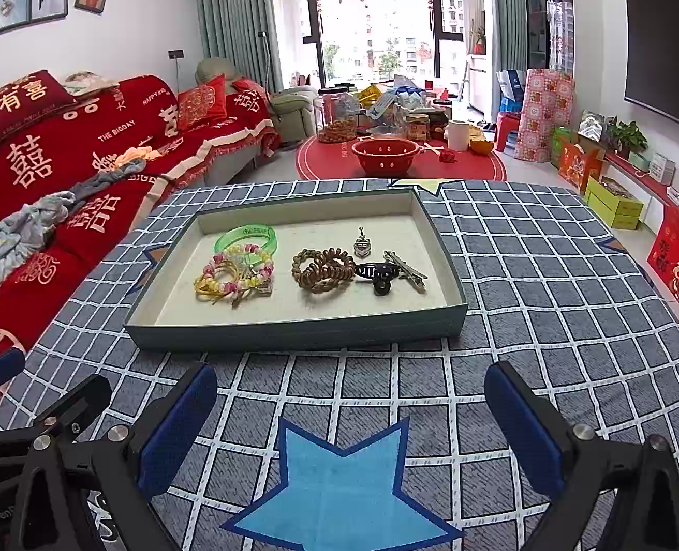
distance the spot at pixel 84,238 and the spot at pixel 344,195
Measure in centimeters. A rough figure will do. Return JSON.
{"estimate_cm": 90}
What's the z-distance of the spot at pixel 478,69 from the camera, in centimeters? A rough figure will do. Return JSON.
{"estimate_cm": 319}
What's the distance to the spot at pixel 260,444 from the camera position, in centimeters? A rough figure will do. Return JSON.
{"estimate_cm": 18}
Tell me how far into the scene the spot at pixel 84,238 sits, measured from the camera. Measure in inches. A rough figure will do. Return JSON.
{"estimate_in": 30}
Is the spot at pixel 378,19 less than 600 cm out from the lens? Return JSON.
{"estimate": true}
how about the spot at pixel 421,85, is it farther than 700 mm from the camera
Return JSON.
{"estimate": true}
